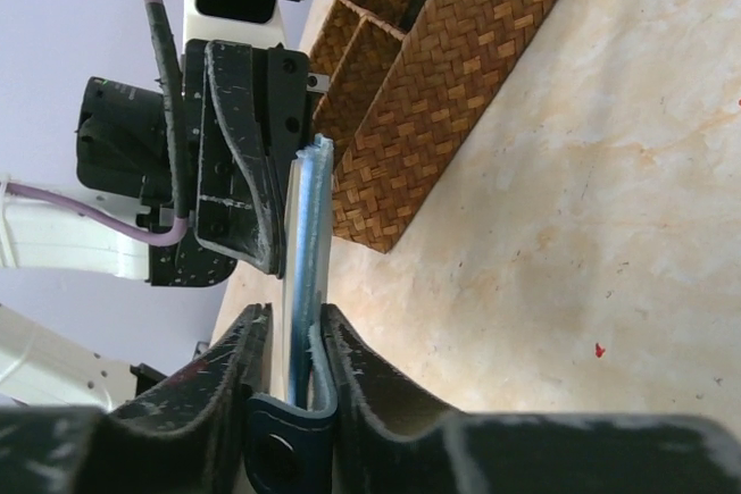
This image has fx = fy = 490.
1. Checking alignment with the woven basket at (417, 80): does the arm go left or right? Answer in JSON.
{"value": "right"}
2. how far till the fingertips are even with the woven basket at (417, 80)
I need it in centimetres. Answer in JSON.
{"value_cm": 20.7}
